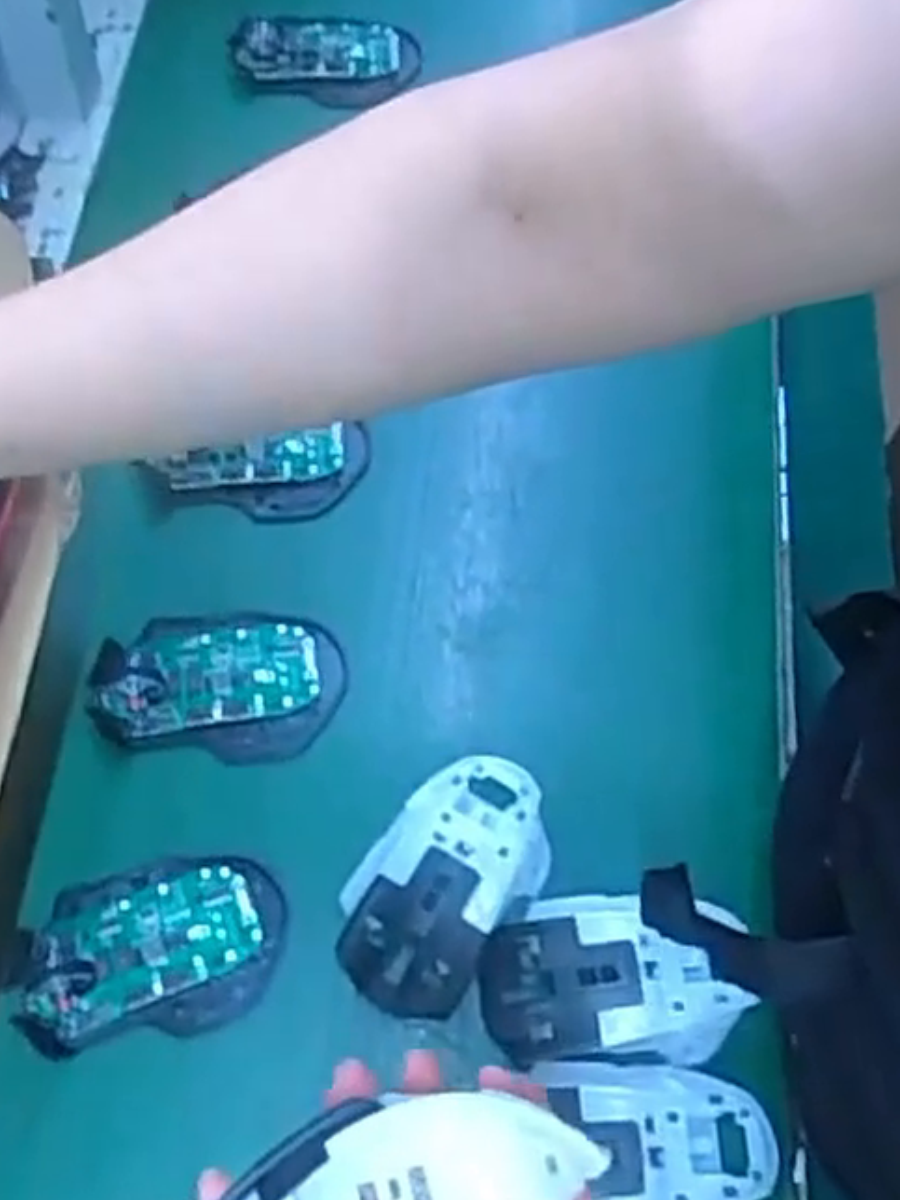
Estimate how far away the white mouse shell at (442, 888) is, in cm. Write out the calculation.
Edges: (525, 769), (364, 1000)
True span ≈ 12.0 cm
Span in the image = sqrt((525 - 364)^2 + (1000 - 769)^2) = 282 px
Focal length ≈ 1280 px
Depth = focal length * true span / span in the image = 1280 * 12.0 / 282 = 54.5 cm
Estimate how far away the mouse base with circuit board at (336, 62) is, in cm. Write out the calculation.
Edges: (230, 62), (421, 62)
True span ≈ 11.9 cm
Span in the image = 421 - 230 = 191 px
Depth = focal length * true span / span in the image = 1280 * 11.9 / 191 = 79.7 cm
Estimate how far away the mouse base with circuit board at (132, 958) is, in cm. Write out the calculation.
Edges: (12, 980), (286, 927)
True span ≈ 11.8 cm
Span in the image = sqrt((286 - 12)^2 + (980 - 927)^2) = 279 px
Depth = focal length * true span / span in the image = 1280 * 11.8 / 279 = 54.1 cm
